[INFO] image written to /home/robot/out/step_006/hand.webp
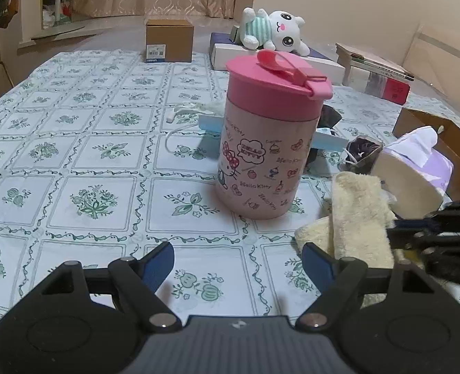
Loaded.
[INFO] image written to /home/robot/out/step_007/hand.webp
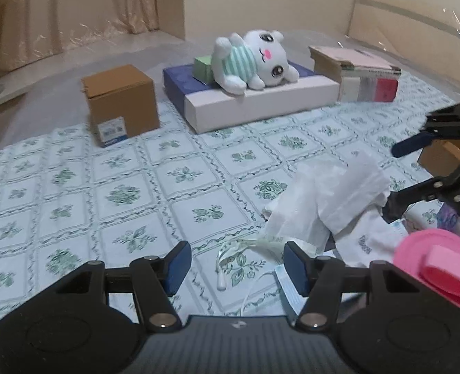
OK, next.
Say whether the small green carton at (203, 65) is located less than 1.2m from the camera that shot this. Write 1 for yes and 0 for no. 1
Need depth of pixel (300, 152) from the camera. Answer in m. 0.430m
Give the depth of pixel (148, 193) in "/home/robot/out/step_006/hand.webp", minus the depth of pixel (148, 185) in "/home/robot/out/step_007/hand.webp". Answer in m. -0.112m
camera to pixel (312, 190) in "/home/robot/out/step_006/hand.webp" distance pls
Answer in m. 0.294m
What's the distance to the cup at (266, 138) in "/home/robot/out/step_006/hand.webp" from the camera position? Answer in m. 0.197m
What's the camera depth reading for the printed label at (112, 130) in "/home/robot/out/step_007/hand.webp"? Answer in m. 0.432m
